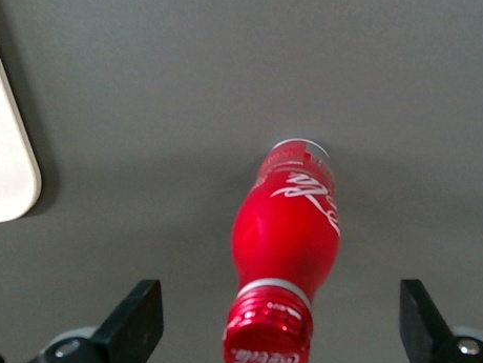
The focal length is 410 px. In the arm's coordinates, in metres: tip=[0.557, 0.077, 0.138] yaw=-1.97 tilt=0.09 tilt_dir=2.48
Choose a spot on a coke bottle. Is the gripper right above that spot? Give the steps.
Coke bottle: at (285, 232)
Where the gripper would land: (276, 287)
Error right in the image ≈ 0.004 m
Error up in the image ≈ 0.022 m
Image right, in the arm's axes = (cos(yaw), sin(yaw)) = (cos(-1.97), sin(-1.97)) = (-0.389, -0.921)
Image up, in the arm's axes = (-sin(yaw), cos(yaw)) = (0.921, -0.389)
Move = error right × image right + error up × image up = 0.004 × (-0.389, -0.921) + 0.022 × (0.921, -0.389) = (0.019, -0.012) m
New position = tip + move = (0.557, 0.077) + (0.019, -0.012) = (0.576, 0.065) m
Distance to move = √(0.019² + (-0.012)²) = 0.022 m
Lined up (within 0.02 m)? 0.022 ≥ 0.02, so no
